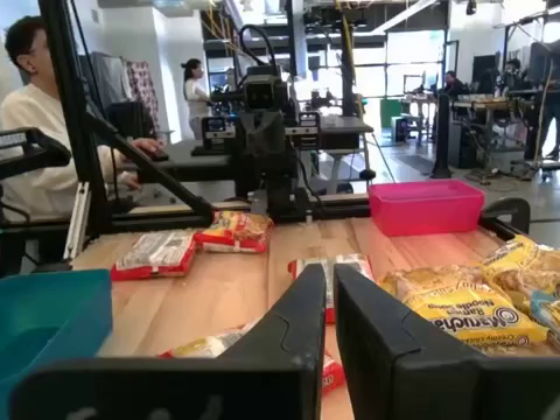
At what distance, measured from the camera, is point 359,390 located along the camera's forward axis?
0.081 metres

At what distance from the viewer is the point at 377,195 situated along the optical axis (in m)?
0.672

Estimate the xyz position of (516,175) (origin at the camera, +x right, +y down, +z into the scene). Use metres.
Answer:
(2.734, -0.398, 4.250)

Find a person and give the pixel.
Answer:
[36,105]

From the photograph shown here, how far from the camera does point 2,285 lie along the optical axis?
0.417 m

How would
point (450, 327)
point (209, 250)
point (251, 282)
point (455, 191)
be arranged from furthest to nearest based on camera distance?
point (455, 191) → point (209, 250) → point (251, 282) → point (450, 327)

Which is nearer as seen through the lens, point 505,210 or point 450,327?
point 450,327

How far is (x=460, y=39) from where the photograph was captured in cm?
445.1

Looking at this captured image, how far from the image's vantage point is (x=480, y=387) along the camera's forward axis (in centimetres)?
4.0

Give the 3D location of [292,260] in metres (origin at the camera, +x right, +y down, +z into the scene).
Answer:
(0.019, 0.078, 0.583)

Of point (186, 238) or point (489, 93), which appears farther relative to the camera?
point (489, 93)

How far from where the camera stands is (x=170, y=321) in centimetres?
44.4

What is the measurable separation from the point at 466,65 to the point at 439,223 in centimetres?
474.8

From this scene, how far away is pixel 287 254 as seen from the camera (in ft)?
1.980

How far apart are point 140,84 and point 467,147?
4.020 m

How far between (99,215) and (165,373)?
80.3 cm

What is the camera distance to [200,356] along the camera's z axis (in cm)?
33.4

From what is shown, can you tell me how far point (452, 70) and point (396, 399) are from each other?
5155 mm
